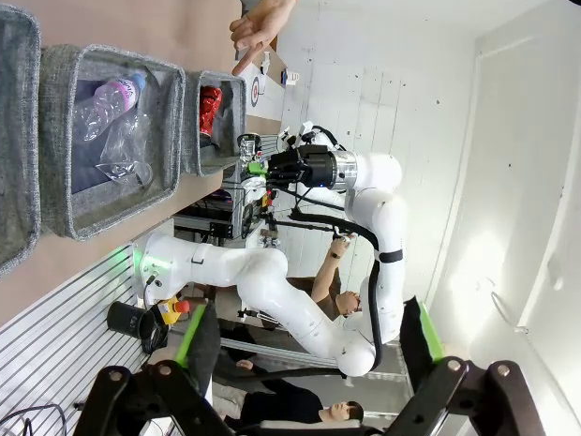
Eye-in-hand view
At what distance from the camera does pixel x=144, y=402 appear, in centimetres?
8.9

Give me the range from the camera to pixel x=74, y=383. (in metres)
0.593

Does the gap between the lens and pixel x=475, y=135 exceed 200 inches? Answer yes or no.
no

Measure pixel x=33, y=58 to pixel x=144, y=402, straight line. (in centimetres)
28.8

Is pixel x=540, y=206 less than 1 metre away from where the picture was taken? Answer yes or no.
no

